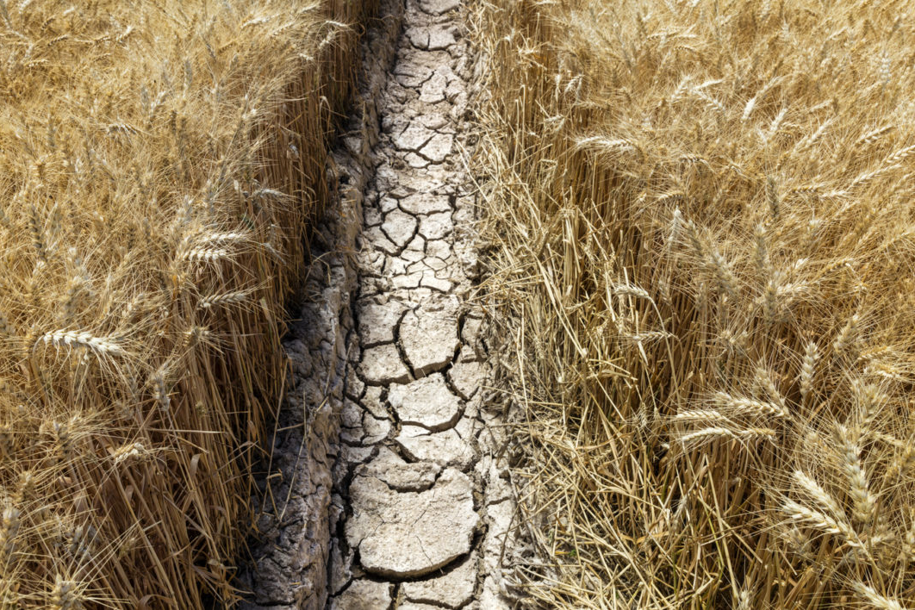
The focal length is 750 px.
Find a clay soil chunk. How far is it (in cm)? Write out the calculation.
Position in the image: (411, 525)
Edge pixels: (346, 535), (478, 514)
Span in pixels = √((478 − 346)² + (535 − 514)²) = 134 px
Actual span ≈ 27.0 cm
Distance = focal length × actual span ÷ span in pixels = 750 × 27.0 ÷ 134 = 151.1 cm
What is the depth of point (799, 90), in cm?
158.2
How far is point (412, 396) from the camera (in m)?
1.776
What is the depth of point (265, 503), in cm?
139.0
